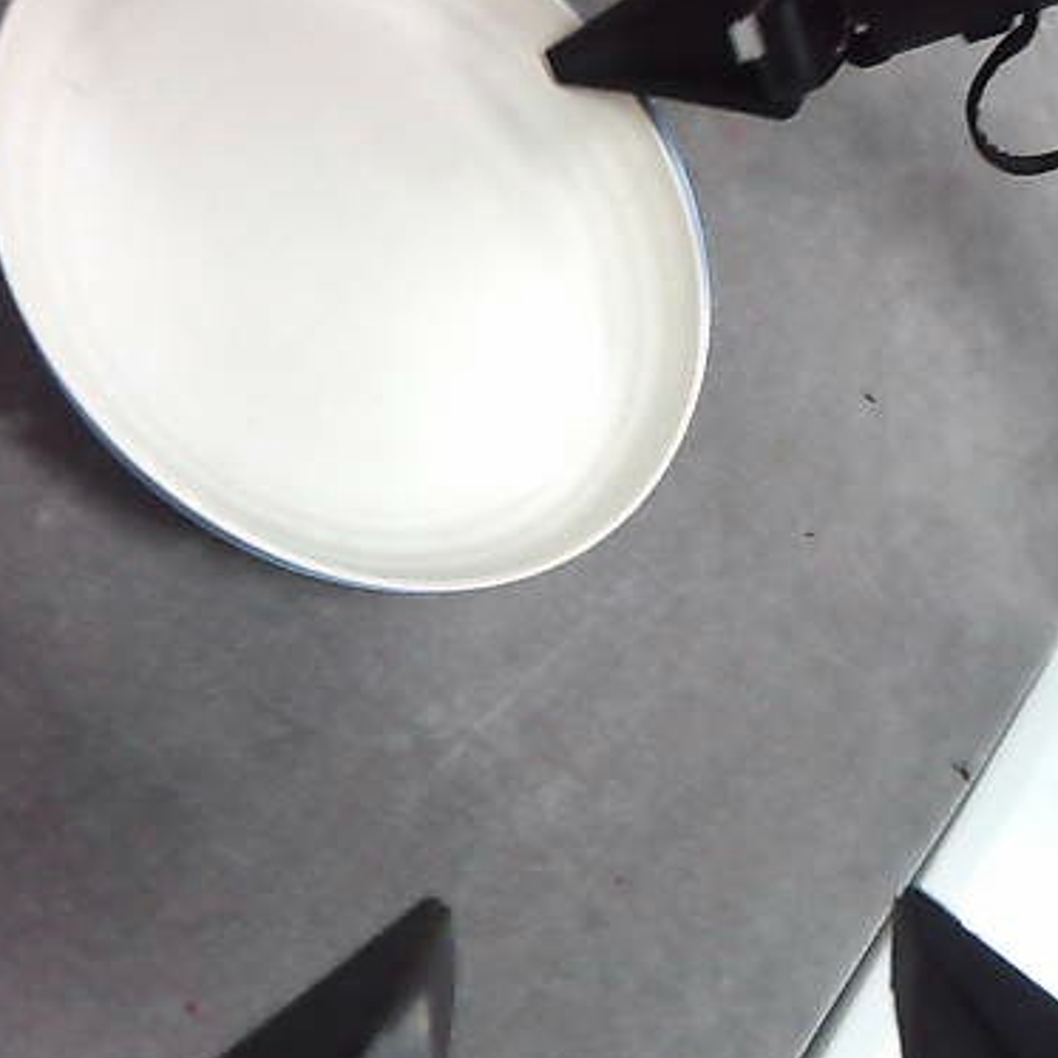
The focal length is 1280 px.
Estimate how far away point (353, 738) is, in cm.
37.4
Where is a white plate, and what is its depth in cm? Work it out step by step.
Location: (361, 279)
Edges: (4, 265), (702, 265)
Size in pixels = 702 − 4 = 698 px
Physical size ≈ 21.1 cm
Depth = focal length × physical size ÷ size in pixels = 1280 × 21.1 ÷ 698 = 38.7 cm
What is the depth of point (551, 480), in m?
0.429
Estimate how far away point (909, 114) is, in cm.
62.6
